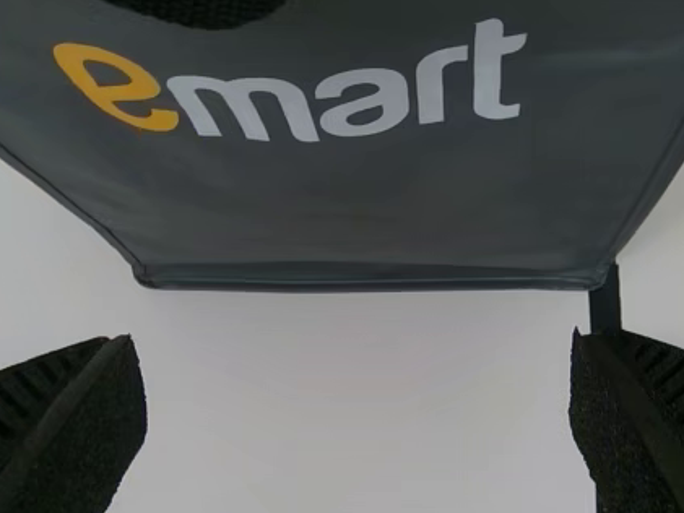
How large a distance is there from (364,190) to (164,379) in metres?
0.20

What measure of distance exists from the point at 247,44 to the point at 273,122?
3.8 centimetres

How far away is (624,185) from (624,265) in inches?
5.08

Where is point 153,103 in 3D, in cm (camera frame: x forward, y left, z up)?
(22.4, 6.2, 5.1)

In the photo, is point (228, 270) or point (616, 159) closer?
point (616, 159)

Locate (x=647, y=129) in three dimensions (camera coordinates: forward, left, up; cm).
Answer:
(23.1, -11.3, 4.7)

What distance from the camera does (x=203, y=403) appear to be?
387mm

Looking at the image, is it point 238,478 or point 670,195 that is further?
point 670,195

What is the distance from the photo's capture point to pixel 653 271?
0.38m

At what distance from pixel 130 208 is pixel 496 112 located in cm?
19.1

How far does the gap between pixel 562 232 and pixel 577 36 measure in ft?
0.48

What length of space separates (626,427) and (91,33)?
7.13 inches

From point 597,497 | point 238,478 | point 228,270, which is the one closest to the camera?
point 597,497

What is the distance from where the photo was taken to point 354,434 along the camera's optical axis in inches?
14.43

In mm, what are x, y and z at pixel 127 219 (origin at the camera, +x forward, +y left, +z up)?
(343, 110, 18)

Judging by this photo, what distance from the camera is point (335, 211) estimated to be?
0.30 metres

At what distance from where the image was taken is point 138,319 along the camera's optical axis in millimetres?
415

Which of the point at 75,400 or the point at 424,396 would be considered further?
the point at 424,396

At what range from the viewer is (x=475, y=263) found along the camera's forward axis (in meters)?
0.36

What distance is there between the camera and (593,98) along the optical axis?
214mm

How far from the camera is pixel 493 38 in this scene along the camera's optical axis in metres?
0.19

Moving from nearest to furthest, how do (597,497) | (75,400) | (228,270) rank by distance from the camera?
(75,400), (597,497), (228,270)

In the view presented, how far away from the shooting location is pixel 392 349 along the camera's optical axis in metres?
0.38
